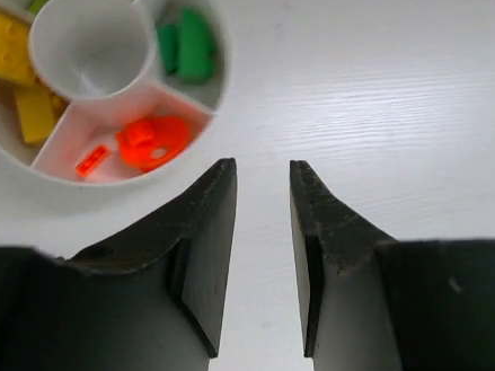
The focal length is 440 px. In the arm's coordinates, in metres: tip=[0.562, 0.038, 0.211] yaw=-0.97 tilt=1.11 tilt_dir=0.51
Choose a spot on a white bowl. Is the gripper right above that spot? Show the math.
White bowl: at (97, 116)
Where the gripper would land: (223, 194)
Gap right in the picture ≈ -0.083 m
Gap up in the picture ≈ 0.045 m
Picture right, in the arm's axes = (cos(yaw), sin(yaw)) = (cos(-0.97), sin(-0.97)) = (0.565, -0.825)
Picture up, in the arm's axes = (-sin(yaw), cos(yaw)) = (0.825, 0.565)
Move = gap right * picture right + gap up * picture up = -0.083 * (0.565, -0.825) + 0.045 * (0.825, 0.565) = (-0.010, 0.094) m
Goal = tip + move = (0.562, 0.038) + (-0.010, 0.094) = (0.552, 0.132) m
Distance to move = sqrt((-0.010)^2 + 0.094^2) = 0.095 m
Lined up (within 0.02 m)? 0.095 >= 0.02, so no
